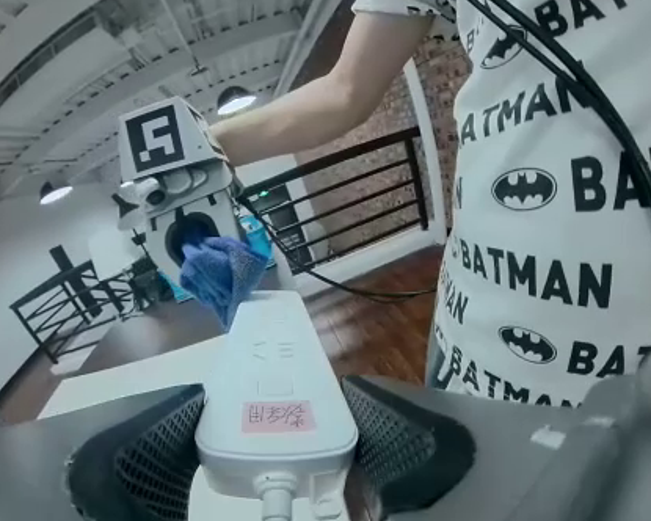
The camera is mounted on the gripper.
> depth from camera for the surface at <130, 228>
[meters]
0.69m
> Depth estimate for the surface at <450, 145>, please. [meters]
1.59m
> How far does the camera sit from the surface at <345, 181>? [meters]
1.78m
